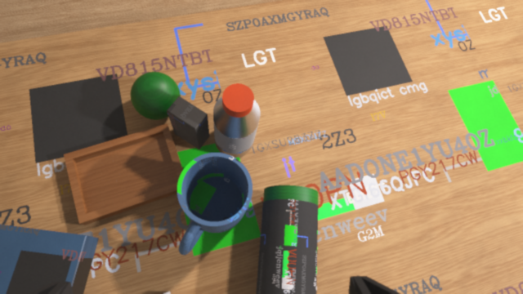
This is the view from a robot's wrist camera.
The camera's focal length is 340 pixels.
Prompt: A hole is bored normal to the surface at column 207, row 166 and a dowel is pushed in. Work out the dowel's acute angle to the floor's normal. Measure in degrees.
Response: roughly 89 degrees

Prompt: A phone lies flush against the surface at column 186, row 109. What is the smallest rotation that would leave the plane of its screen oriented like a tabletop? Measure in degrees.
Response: roughly 0 degrees

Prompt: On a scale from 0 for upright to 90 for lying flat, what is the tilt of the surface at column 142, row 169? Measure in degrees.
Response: roughly 90 degrees

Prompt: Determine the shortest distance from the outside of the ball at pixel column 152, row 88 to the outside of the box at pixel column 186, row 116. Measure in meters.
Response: roughly 0.01 m

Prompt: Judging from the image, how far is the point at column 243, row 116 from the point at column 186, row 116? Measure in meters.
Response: roughly 0.07 m

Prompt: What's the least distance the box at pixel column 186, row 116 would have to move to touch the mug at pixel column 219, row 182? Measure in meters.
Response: roughly 0.03 m

